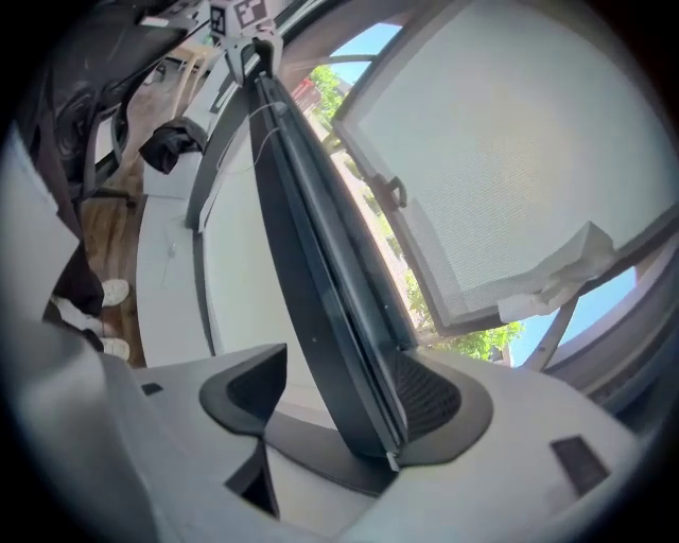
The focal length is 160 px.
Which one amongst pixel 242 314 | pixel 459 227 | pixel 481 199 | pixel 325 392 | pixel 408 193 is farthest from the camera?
pixel 242 314

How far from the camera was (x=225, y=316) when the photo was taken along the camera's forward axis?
541mm

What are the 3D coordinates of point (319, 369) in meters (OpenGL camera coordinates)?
(-0.021, -0.105, -0.149)

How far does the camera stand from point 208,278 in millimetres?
643

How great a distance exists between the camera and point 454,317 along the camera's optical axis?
32.9 centimetres

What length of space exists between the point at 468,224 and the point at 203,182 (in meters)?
0.989

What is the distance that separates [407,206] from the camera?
1.287 ft

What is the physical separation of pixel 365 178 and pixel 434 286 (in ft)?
1.176

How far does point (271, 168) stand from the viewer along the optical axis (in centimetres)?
18.8

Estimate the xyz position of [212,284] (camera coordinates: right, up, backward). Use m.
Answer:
(-0.578, -0.074, -0.610)

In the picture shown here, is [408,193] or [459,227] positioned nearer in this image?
[459,227]

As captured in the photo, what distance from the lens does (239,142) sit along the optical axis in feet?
1.459

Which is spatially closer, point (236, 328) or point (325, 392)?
point (325, 392)

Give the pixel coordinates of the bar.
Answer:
(309, 266)

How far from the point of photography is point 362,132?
0.445 meters

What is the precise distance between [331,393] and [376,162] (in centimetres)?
55.9

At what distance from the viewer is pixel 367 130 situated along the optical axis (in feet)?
1.407

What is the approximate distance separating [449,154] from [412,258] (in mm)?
266
